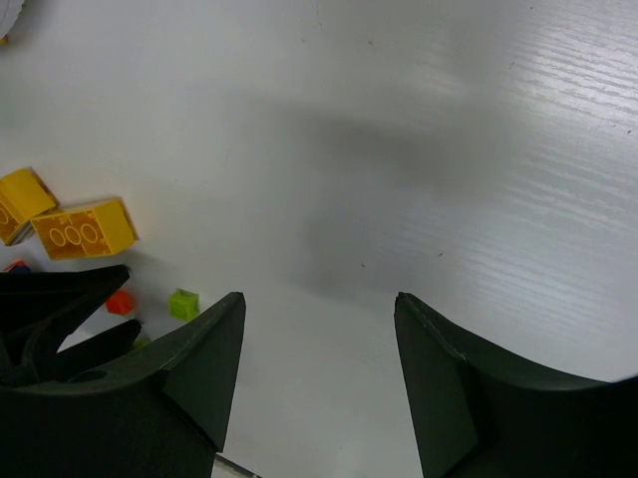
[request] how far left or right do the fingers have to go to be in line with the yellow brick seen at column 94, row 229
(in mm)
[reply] 142 millimetres left
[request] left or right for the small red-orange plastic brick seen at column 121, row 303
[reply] left
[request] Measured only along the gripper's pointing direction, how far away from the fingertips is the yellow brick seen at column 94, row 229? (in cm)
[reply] 9 centimetres
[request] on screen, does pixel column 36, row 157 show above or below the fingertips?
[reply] above
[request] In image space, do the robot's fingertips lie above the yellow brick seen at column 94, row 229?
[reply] no
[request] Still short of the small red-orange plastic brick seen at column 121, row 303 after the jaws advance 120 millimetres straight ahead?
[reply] no
